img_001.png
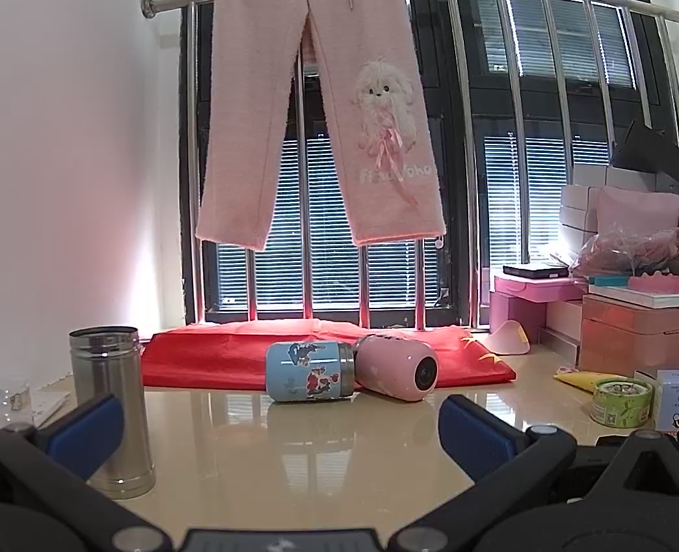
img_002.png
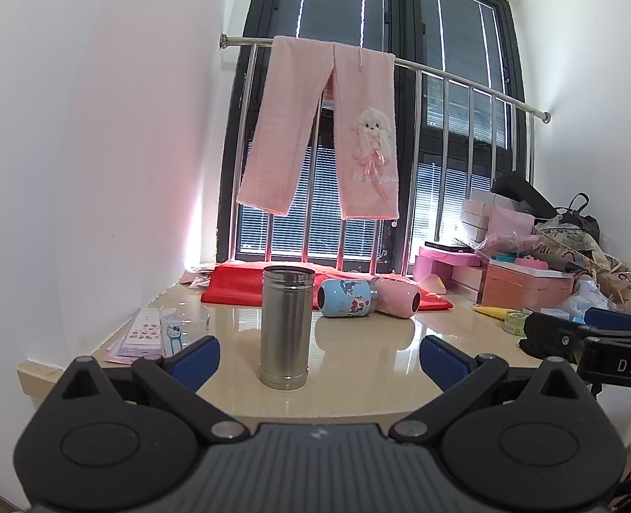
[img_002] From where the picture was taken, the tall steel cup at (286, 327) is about 36.8 centimetres away.
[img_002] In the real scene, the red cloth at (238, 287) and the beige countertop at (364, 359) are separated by 44.2 centimetres, point to point.
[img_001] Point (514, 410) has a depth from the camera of 58.9 centimetres.
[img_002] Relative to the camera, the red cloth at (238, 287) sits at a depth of 81.3 centimetres.
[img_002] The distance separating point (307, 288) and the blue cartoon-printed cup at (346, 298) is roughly 30.2 centimetres.
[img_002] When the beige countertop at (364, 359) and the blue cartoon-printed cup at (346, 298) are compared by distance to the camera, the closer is the beige countertop.
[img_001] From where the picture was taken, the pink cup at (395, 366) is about 64.3 centimetres away.
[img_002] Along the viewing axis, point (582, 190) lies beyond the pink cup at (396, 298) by 28.5 centimetres.
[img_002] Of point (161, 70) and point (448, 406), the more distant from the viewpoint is point (161, 70).
